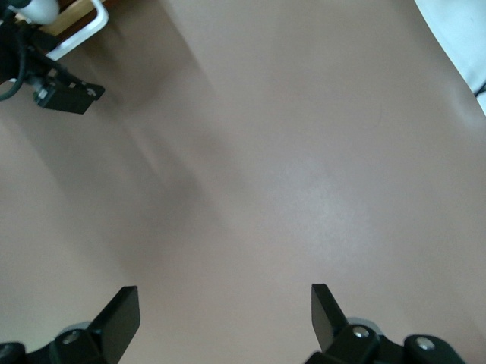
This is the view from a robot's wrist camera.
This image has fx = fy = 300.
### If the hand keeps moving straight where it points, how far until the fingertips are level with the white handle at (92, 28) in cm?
25.5 centimetres

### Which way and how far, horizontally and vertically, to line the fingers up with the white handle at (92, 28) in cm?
19.0 centimetres to the left, then 23.9 centimetres up

